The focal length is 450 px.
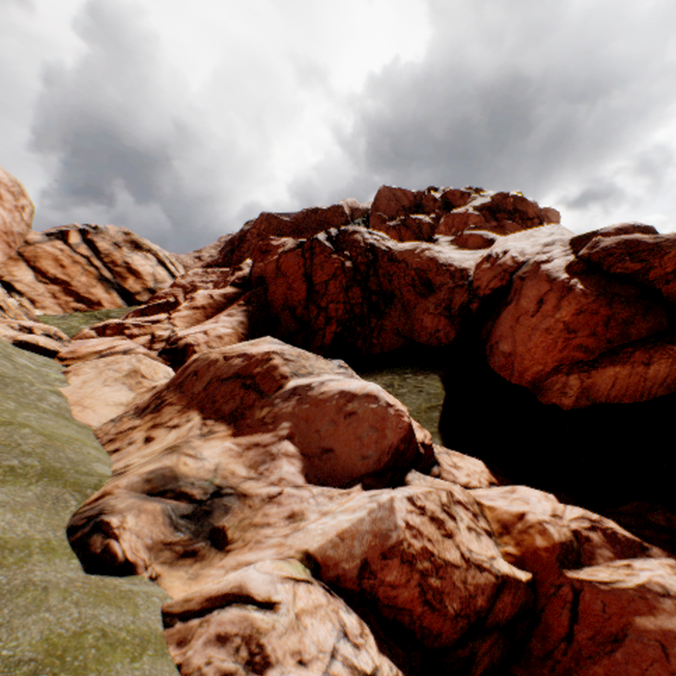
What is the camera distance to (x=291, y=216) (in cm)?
7541

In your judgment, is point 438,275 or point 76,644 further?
point 438,275

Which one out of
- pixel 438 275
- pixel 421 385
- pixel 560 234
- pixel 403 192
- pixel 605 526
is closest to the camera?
pixel 605 526

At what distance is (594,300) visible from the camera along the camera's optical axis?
72.5 ft

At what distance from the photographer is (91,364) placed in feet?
83.8

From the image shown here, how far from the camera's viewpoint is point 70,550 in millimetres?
9799

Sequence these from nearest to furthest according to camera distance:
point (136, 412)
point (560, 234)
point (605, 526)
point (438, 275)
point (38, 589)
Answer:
point (38, 589), point (605, 526), point (136, 412), point (560, 234), point (438, 275)

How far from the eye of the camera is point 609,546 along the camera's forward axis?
13.7 meters

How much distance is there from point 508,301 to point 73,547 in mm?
26071

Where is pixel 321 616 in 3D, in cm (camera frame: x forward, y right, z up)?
(894, -31, -560)

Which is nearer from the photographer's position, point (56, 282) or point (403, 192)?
point (56, 282)

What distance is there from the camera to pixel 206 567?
1075cm

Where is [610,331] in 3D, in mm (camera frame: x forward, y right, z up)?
(21900, 13859, 362)

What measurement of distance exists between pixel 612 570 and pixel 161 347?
29.2 m

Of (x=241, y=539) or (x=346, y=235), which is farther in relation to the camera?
(x=346, y=235)

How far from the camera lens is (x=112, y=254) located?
54.7 m

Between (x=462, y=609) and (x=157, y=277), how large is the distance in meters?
54.3

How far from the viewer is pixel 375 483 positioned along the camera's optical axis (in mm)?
12839

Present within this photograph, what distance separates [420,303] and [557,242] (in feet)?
36.4

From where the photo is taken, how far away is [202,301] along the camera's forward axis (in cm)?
3875

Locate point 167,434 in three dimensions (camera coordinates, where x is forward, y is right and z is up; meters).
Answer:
(15.74, -5.82, -3.33)

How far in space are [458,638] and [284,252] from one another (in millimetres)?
34042

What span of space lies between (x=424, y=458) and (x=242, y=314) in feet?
77.7
